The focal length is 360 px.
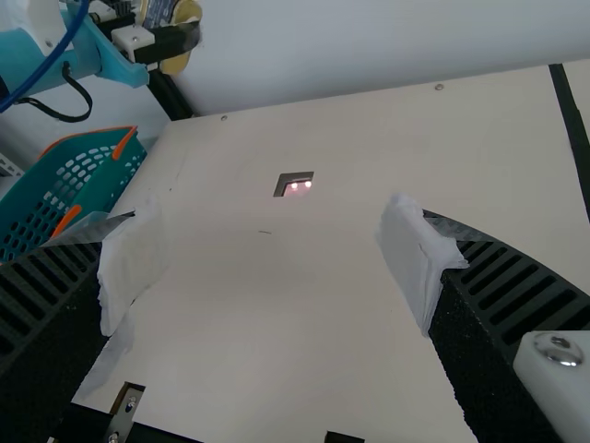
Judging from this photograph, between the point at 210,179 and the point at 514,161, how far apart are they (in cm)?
49.6

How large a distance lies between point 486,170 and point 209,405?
464mm

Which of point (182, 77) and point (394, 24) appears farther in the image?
point (182, 77)

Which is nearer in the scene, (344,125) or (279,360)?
(279,360)

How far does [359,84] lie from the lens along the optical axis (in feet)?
2.381

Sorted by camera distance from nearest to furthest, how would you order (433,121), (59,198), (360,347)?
(360,347)
(433,121)
(59,198)

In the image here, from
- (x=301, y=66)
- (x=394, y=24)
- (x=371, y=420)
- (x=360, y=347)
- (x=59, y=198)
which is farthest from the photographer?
(x=59, y=198)

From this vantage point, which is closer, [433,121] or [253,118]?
[433,121]

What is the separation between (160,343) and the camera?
1.642 feet

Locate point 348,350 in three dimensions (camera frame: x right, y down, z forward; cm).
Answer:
(5.9, 14.6, 40.8)

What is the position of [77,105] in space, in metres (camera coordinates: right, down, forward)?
(-0.593, -0.314, 0.975)

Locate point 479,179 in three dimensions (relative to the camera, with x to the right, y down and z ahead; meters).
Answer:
(0.246, -0.056, 0.482)

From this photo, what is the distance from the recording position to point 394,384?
372 millimetres

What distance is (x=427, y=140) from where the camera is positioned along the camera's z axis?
554mm

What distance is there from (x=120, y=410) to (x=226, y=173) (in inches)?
16.02

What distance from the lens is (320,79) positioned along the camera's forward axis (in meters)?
0.743

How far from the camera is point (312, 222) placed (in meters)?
0.536

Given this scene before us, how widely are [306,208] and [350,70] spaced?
328mm

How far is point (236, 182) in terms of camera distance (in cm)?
65.2

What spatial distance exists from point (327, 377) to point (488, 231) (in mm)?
258

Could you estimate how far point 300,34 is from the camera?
0.677 meters

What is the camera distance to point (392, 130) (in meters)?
0.593

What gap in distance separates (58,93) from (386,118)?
0.875 m
